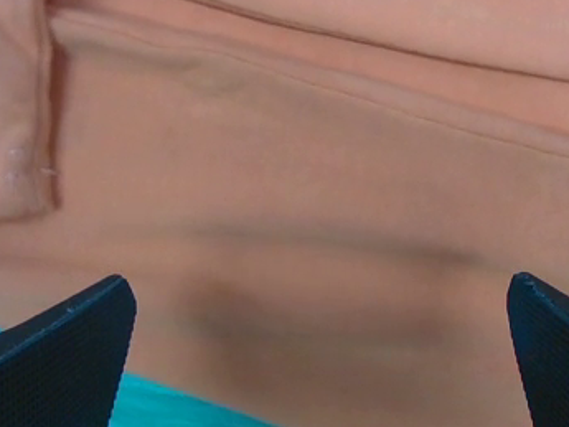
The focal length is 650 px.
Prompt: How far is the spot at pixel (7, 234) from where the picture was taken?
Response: about 19.6 centimeters

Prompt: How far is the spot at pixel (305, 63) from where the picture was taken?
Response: about 17.5 centimeters

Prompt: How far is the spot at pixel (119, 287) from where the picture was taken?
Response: about 14.6 centimeters

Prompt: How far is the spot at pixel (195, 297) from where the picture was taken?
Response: about 19.1 centimeters

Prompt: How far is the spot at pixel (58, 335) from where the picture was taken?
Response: about 11.5 centimeters

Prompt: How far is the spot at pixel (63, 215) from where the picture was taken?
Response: about 19.2 centimeters

